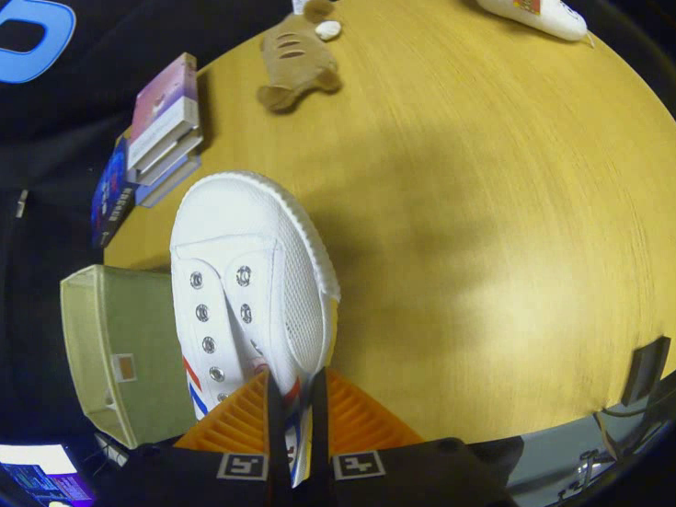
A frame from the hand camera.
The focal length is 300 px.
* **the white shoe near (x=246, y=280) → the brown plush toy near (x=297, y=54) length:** 37.9 cm
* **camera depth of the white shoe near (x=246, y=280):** 12.9 cm
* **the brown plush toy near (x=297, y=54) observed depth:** 32.4 cm
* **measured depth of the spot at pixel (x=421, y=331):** 28.2 cm
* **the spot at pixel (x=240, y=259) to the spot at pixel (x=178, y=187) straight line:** 44.5 cm
